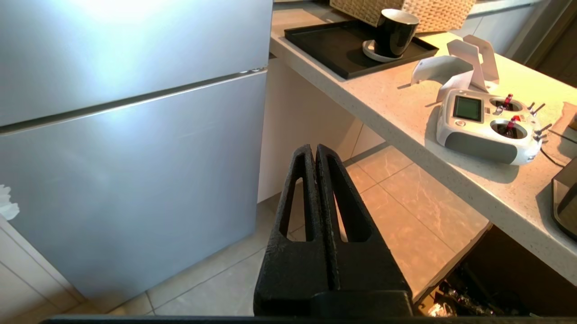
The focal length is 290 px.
Between point (157, 295) and point (219, 85), the lens is nearest to point (219, 85).
The range offset of point (478, 16) beyond point (467, 99) is 0.700 m.
In this image, the depth of point (542, 231) is roughly 0.402 m.
Between point (282, 86) and point (121, 37), the object deeper in the scene is point (282, 86).
Point (219, 85) lies at a distance from point (121, 37) of about 0.225 m.
